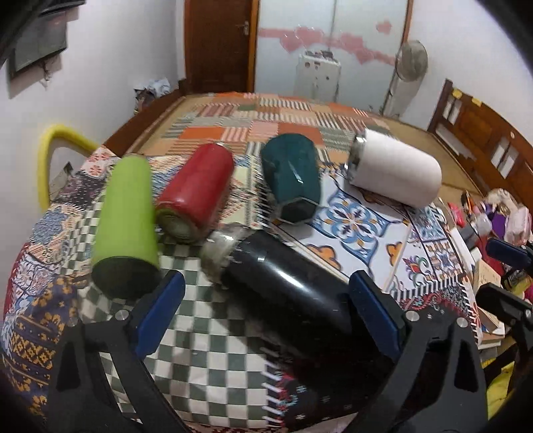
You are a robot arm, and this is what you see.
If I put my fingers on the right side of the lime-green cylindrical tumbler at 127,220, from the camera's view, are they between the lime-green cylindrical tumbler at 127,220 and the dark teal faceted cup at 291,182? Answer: yes
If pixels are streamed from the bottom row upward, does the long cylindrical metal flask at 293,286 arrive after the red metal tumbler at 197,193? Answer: no
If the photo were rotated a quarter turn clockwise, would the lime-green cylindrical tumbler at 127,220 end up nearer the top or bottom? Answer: top
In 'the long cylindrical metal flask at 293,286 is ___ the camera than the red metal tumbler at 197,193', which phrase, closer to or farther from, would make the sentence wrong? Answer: farther from
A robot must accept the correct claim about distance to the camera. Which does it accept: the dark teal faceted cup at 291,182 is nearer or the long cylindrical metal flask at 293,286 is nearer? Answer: the long cylindrical metal flask is nearer
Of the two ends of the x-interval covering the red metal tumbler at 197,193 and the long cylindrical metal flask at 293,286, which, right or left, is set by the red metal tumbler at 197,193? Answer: left
